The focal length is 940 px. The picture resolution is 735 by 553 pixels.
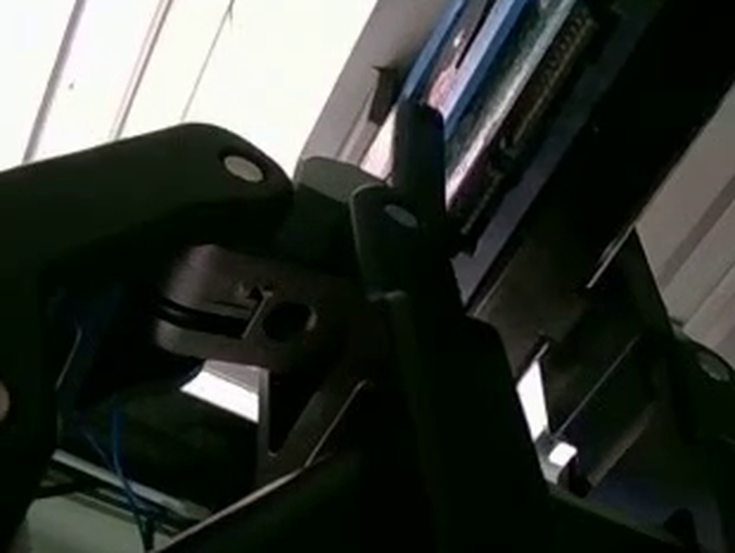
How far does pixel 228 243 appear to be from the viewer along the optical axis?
10.8 centimetres

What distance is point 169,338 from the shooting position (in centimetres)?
11.4

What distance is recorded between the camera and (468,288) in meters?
0.131

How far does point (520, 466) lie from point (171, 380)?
53mm

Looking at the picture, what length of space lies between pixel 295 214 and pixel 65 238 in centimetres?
3.4

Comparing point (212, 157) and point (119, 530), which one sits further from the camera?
point (119, 530)

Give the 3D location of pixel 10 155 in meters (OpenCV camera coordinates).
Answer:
(-0.112, -0.038, 0.304)

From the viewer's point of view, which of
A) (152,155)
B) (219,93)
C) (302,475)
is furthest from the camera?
(219,93)

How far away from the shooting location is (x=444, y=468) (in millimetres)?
79

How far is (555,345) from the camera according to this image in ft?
0.445

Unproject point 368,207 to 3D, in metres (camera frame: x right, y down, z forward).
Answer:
(0.000, -0.008, 0.116)

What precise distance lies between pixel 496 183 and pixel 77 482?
123.8 centimetres

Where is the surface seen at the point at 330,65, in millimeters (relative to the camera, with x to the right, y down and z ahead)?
(-10, -62, 277)

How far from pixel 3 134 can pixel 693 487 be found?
0.259 metres

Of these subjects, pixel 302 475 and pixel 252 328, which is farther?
pixel 252 328

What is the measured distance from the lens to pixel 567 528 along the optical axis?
0.085m

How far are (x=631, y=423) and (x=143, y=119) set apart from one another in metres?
0.215

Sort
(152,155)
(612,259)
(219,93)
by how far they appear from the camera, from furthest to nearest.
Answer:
1. (219,93)
2. (612,259)
3. (152,155)

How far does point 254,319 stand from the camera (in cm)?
11.6

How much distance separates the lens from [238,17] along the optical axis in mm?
273

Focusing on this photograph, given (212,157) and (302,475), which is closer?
(302,475)

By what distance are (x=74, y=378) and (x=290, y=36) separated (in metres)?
0.186

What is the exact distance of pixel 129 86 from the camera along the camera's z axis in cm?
28.7
